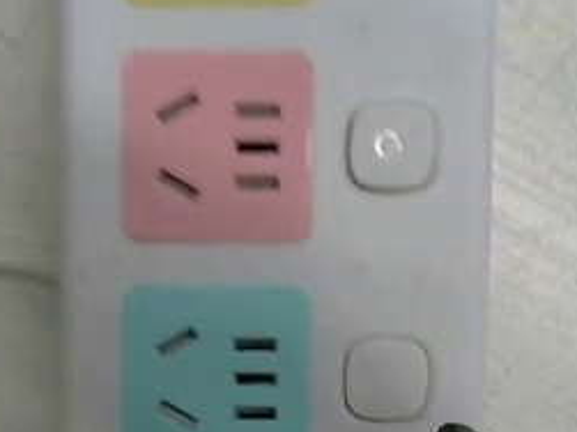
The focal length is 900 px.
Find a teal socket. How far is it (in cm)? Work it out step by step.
Pixel: (217, 375)
Edges: (120, 379), (309, 379)
Apparent size = 309 - 120 = 189 px
True size ≈ 3.5 cm
Depth = focal length * true size / apparent size = 900 * 3.5 / 189 = 16.7 cm
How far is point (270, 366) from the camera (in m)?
0.17
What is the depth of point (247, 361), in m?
0.17
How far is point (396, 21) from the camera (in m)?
0.16
